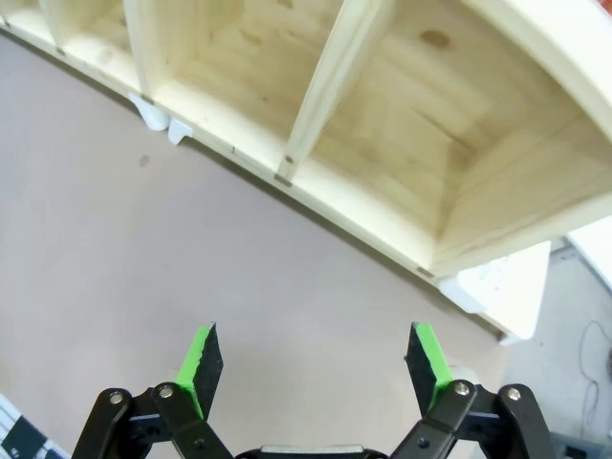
- dist the surface at 58,239 to the surface at 182,361: 0.21 meters
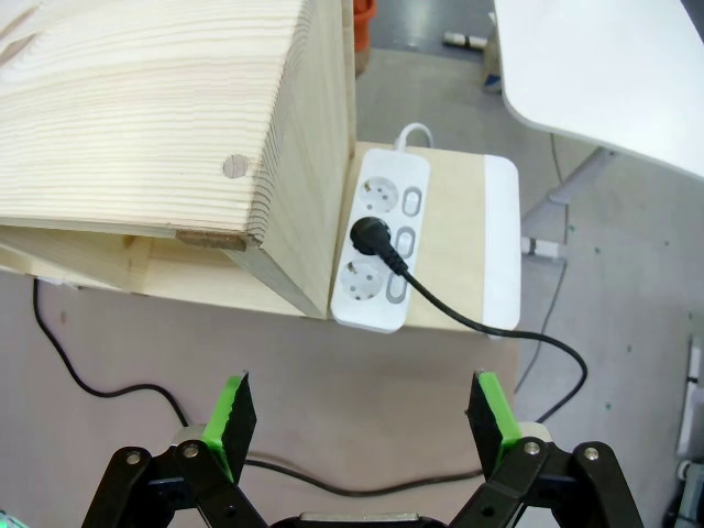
- dist the surface at 460,437 to the surface at 207,270: 0.33 meters
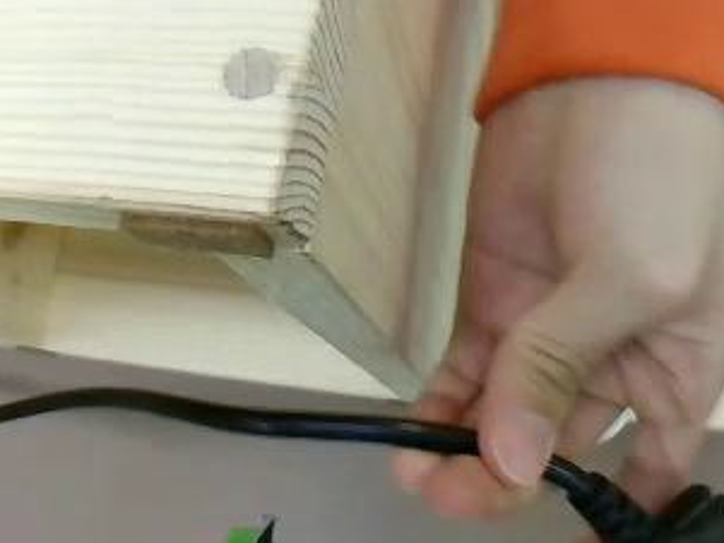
- dist the surface at 383,49 to the surface at 330,323: 0.06 meters
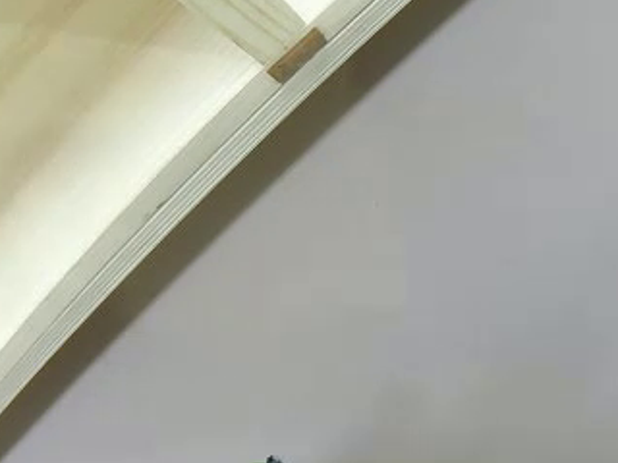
- dist the surface at 414,433 to the surface at 194,409: 0.09 meters
